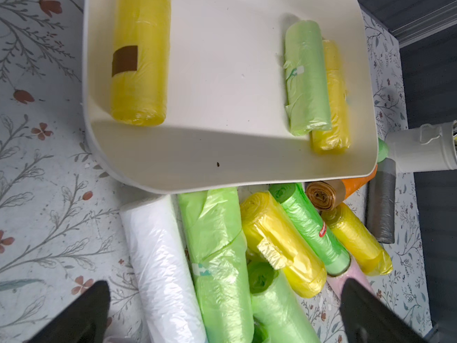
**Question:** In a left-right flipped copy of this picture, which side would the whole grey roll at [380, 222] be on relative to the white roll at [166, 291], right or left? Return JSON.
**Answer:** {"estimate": "left"}

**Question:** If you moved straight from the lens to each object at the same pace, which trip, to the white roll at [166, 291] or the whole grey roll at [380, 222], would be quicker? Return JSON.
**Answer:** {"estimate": "the white roll"}

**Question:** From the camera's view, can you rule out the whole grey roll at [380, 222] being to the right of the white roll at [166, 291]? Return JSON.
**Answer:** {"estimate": "no"}

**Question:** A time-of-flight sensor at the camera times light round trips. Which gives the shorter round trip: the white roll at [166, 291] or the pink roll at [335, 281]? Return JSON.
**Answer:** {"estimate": "the white roll"}

